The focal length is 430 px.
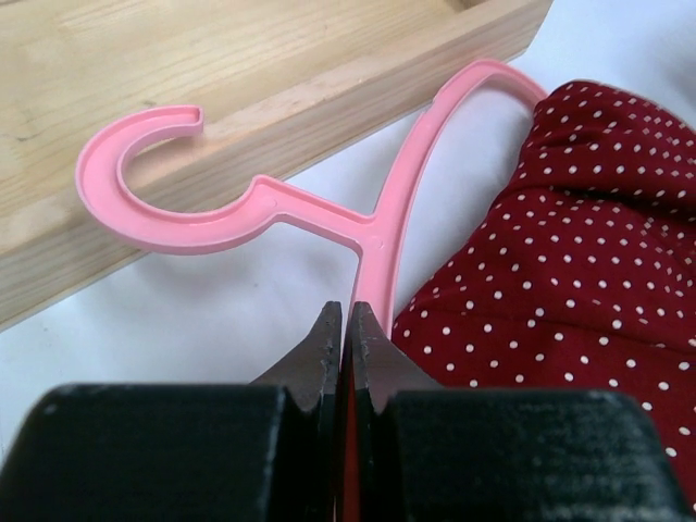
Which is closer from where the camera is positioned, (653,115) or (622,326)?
(622,326)

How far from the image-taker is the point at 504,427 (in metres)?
0.033

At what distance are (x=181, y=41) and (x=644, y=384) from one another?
1.161 feet

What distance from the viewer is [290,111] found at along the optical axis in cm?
23.4

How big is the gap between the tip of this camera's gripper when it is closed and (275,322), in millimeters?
83

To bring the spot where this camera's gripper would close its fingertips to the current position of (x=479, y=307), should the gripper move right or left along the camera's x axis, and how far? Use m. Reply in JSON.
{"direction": "right", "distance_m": 0.066}

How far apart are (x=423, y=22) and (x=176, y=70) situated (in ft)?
0.657

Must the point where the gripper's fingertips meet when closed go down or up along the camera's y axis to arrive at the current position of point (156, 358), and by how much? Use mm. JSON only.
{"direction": "down", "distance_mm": 31}

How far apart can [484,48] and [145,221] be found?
270 mm

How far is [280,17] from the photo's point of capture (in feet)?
1.096

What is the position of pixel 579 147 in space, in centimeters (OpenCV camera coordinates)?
(13.4, -6.5, 24.5)

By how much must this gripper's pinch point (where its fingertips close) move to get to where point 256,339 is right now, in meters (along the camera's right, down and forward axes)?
(-0.045, 0.023, 0.068)

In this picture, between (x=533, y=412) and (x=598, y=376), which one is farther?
(x=598, y=376)

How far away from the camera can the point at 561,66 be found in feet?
1.161

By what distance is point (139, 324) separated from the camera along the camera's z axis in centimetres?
21.4

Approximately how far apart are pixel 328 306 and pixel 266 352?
0.284 feet

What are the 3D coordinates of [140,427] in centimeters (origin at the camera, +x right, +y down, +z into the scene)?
(-1.6, 1.3, 3.3)

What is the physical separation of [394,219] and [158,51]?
0.220 metres

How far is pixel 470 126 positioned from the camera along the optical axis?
30.4 centimetres

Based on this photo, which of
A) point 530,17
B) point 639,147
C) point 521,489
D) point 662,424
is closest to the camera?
point 521,489

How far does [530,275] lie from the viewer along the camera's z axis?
209 mm

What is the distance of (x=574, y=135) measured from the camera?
0.253 meters

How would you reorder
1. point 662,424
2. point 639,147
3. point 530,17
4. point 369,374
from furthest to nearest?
point 530,17 → point 639,147 → point 662,424 → point 369,374

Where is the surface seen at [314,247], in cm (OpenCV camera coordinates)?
(-1.9, -0.7, 24.7)

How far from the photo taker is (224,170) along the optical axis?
0.233 m

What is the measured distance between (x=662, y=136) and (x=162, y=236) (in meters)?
0.274

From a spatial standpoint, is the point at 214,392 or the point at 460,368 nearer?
the point at 214,392
